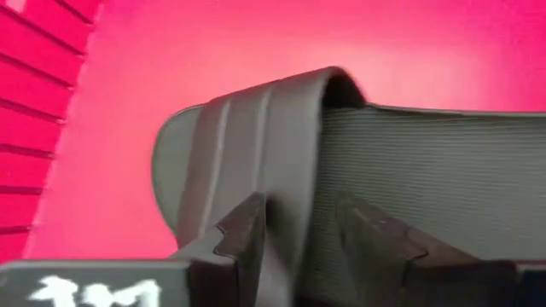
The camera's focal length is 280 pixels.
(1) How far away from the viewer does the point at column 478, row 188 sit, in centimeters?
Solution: 13.1
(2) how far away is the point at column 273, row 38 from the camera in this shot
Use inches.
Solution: 8.5
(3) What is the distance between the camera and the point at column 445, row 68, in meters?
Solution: 0.175
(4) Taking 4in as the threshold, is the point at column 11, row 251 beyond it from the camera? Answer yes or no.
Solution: Yes
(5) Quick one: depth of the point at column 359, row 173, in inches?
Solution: 5.9
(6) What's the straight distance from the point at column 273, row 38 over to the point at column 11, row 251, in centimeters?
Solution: 27.1
